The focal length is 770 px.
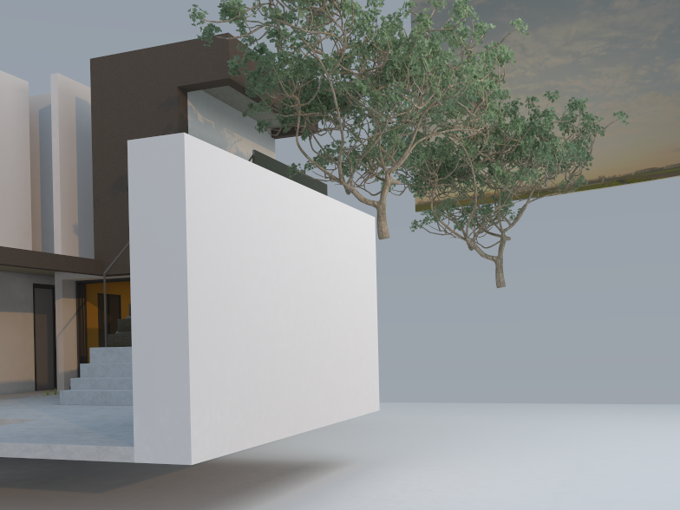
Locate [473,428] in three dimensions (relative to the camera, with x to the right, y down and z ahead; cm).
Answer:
(222, 287, 1251)

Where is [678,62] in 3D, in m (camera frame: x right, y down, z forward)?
(8.58, -4.83, 19.98)

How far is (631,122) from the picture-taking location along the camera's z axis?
20.7 metres

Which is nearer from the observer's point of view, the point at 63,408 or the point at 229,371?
the point at 229,371

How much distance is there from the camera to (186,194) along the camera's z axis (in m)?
5.52

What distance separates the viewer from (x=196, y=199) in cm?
565

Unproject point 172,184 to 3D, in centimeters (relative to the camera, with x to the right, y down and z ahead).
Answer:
(-120, -50, 557)

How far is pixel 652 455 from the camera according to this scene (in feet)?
30.1

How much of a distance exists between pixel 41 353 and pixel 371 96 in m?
8.15

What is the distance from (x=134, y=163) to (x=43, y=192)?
34.7ft

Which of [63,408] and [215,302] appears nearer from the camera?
[215,302]

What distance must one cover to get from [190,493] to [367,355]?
2.60 meters

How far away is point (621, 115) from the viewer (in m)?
16.4

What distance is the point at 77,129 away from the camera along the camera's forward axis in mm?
14767

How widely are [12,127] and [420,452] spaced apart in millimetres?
9659

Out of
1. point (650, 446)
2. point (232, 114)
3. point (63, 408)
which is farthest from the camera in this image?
point (232, 114)

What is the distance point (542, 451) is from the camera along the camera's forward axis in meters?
9.73

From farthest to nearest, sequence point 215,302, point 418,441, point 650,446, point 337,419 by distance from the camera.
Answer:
1. point 418,441
2. point 650,446
3. point 337,419
4. point 215,302

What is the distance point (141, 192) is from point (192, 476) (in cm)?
408

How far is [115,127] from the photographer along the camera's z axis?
529 inches

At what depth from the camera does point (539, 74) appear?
22.5 metres

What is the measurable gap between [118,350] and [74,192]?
5.27 metres

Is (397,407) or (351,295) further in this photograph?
(397,407)
